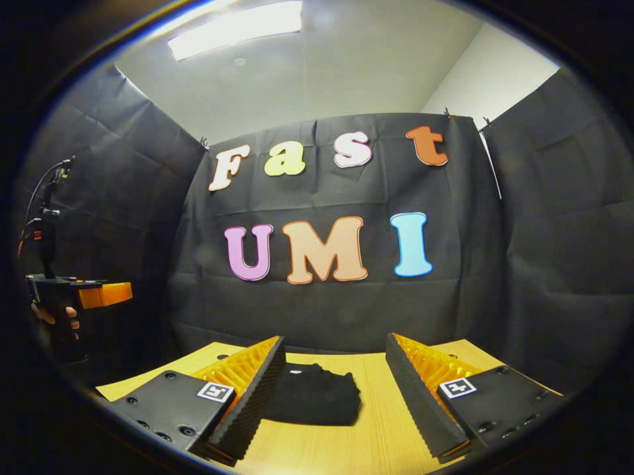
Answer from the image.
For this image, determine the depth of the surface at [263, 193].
About 1072 millimetres.
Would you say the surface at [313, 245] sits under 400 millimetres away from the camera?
No.
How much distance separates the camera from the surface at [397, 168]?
About 929 millimetres.
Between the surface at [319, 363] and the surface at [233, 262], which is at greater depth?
The surface at [233, 262].
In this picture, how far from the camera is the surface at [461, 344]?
About 618 millimetres.
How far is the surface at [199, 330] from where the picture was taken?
About 981 millimetres.
